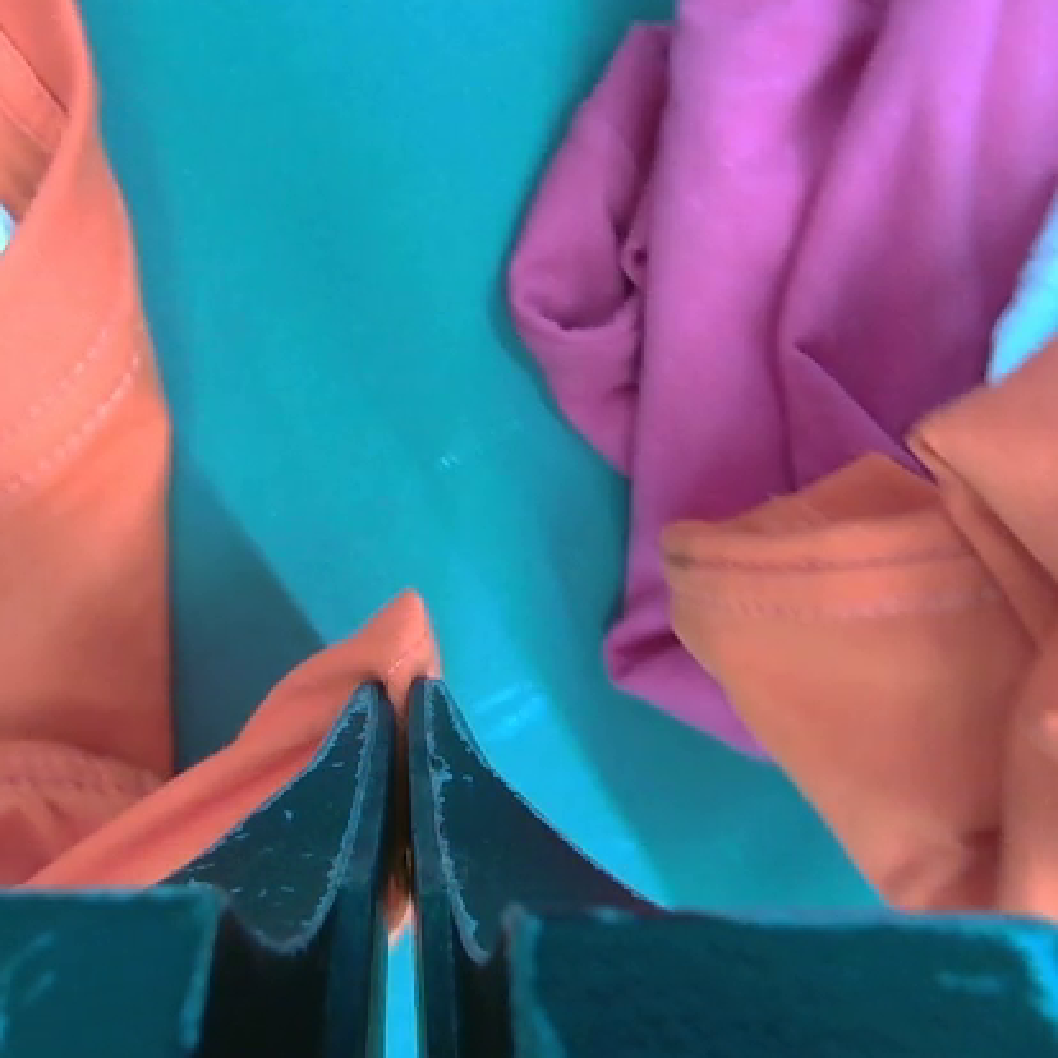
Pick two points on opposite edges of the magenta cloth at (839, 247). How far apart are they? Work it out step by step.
Physical size ≈ 9.4 cm
Edge pixels: (607, 75), (984, 355)
Size in pixels = √((984 − 607)² + (355 − 75)²) = 470 px
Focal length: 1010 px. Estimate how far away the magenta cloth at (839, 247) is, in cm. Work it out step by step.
Depth = focal length × physical size ÷ size in pixels = 1010 × 9.4 ÷ 470 = 20.2 cm
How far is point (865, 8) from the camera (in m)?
0.18
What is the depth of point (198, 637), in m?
0.20
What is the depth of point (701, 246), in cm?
19.0
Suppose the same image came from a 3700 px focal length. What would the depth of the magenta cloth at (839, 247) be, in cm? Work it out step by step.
Depth = focal length × physical size ÷ size in pixels = 3700 × 9.4 ÷ 470 = 74.0 cm
